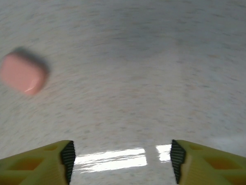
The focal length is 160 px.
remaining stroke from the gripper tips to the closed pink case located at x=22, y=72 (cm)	12.0
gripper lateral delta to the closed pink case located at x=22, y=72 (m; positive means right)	-0.126
